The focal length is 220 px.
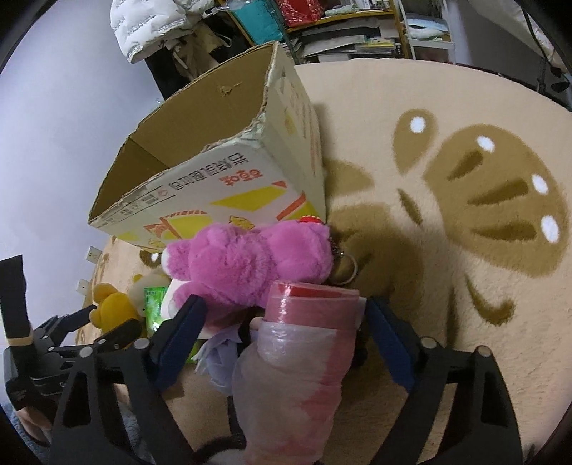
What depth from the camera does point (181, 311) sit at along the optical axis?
91 millimetres

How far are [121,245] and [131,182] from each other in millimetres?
170

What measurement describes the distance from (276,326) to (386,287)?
8.7cm

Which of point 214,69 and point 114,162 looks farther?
point 114,162

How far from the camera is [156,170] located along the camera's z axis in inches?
11.25

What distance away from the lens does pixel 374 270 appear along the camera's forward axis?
0.15 metres

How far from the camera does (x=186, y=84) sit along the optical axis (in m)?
0.84

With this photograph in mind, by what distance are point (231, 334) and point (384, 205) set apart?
0.480 ft

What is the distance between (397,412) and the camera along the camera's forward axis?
0.10 metres

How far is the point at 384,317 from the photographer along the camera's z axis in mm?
86

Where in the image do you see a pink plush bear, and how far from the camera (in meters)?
(250, 264), 0.119 meters

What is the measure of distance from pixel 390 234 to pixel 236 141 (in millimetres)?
125

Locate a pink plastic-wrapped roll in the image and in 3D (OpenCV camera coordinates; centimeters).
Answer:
(300, 357), at (0.7, 5.6, 9.2)

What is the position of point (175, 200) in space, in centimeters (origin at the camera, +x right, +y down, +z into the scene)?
(-7.6, -2.6, 13.9)

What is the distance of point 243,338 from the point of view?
0.383 ft

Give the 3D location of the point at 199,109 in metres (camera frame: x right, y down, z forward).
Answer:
(-0.101, -0.151, 0.214)

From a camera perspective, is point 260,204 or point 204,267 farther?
point 260,204

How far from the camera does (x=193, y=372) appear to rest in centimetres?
17.9

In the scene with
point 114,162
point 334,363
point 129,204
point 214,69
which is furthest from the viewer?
point 114,162
